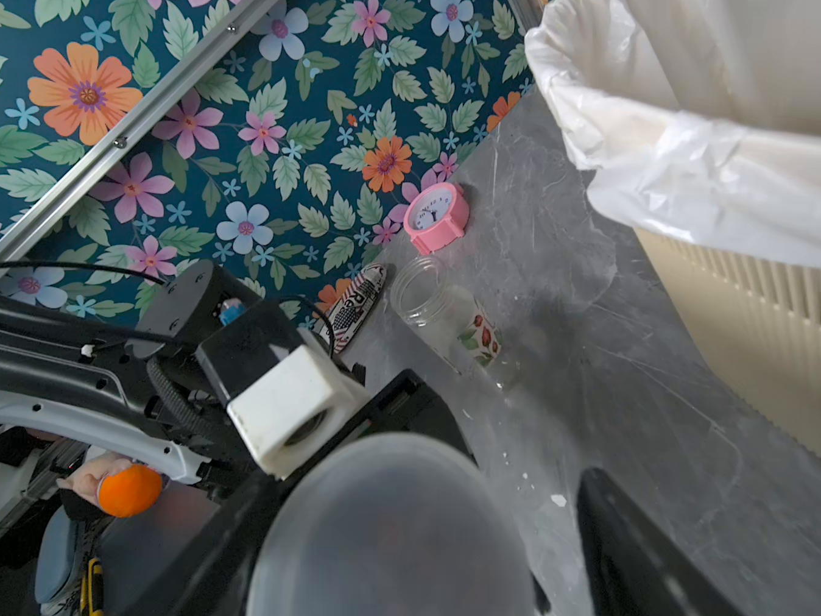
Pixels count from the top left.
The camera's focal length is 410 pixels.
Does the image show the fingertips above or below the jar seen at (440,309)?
Below.
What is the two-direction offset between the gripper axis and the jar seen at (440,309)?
19mm to the right, then 117mm down.
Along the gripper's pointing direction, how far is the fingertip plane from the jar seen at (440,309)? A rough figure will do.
Approx. 252mm.
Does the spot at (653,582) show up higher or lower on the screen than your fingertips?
Lower.
